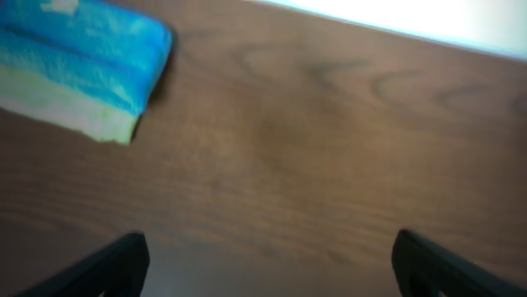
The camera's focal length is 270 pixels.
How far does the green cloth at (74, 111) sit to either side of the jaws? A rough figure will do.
left 20 cm

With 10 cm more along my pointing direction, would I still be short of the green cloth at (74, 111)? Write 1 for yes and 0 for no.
1

